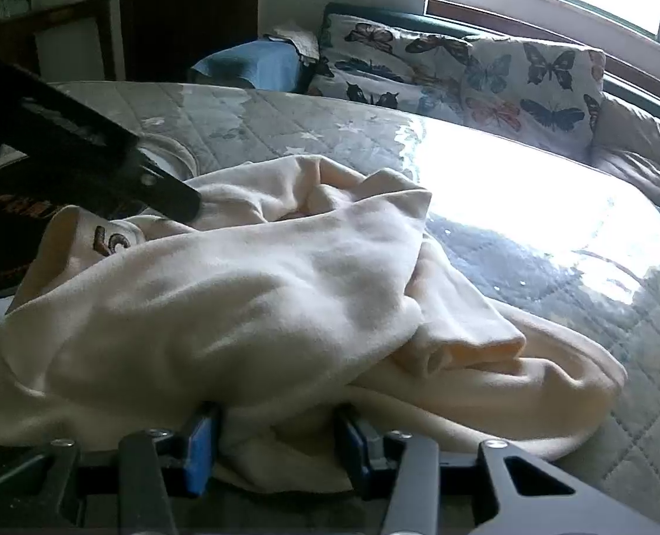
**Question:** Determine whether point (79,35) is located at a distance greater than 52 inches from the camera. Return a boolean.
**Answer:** true

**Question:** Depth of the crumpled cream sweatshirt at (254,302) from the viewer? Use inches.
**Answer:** 5.4 inches

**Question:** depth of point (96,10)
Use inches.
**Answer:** 74.1 inches

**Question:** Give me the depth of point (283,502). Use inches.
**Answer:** 5.1 inches

